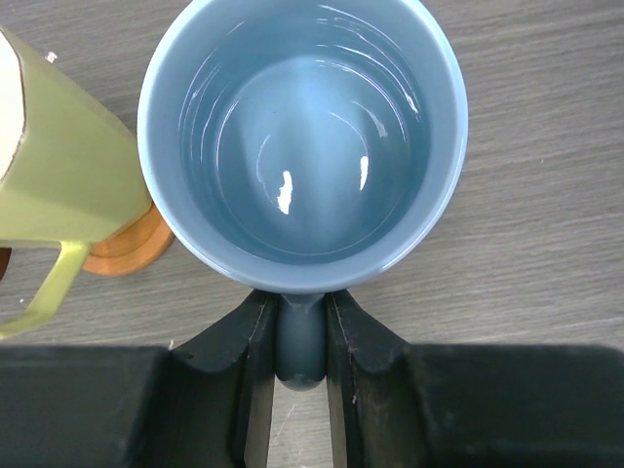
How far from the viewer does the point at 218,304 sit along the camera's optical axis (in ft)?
0.75

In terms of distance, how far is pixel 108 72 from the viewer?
25.1 centimetres

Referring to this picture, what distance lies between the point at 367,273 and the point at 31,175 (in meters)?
0.12

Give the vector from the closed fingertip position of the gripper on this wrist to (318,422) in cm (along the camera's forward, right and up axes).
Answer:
(6.8, 0.9, -8.7)

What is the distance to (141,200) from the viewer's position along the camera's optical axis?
209 mm

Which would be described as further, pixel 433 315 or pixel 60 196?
pixel 433 315

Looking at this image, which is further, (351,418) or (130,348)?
(351,418)

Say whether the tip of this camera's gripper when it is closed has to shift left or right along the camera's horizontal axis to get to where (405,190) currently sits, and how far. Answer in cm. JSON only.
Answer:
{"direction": "right", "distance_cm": 3.5}

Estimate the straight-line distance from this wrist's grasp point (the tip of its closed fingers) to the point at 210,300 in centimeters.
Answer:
10.0

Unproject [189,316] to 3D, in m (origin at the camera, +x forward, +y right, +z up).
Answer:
(0.230, -0.070, -0.047)

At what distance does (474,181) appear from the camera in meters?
0.22

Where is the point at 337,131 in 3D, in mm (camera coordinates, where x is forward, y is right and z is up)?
(137, 11, 38)

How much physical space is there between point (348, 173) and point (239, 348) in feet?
0.27

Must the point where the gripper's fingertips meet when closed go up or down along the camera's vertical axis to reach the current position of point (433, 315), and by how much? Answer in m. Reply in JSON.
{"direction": "down", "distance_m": 0.026}

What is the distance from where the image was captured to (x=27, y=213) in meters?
0.14

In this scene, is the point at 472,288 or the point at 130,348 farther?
the point at 472,288

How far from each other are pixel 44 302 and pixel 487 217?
9.02 inches

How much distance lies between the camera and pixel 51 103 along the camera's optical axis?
0.438ft

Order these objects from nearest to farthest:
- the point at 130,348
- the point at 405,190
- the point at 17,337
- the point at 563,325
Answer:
the point at 130,348 < the point at 405,190 < the point at 563,325 < the point at 17,337

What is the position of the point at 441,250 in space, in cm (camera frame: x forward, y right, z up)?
(22.0, 7.7, -0.7)

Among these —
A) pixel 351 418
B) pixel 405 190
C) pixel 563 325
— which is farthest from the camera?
pixel 563 325

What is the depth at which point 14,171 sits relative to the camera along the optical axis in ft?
0.40

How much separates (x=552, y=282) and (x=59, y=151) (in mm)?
246

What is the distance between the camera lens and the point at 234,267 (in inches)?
4.10

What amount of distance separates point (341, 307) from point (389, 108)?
0.233 ft

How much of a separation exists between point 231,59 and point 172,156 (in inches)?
1.54

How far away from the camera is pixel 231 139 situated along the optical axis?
0.453 ft
